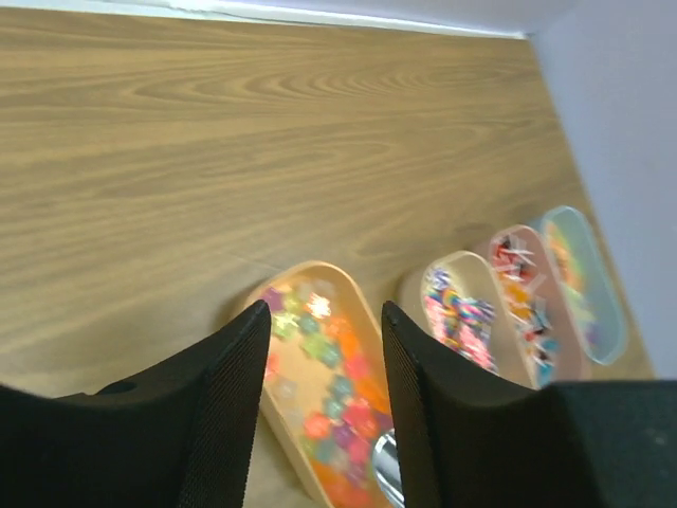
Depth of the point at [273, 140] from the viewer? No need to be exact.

14 inches.

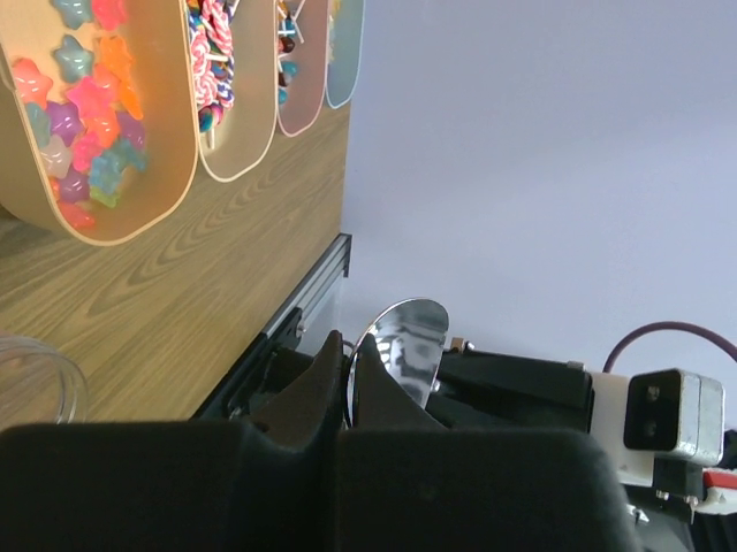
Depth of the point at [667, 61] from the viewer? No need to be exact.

22 inches.

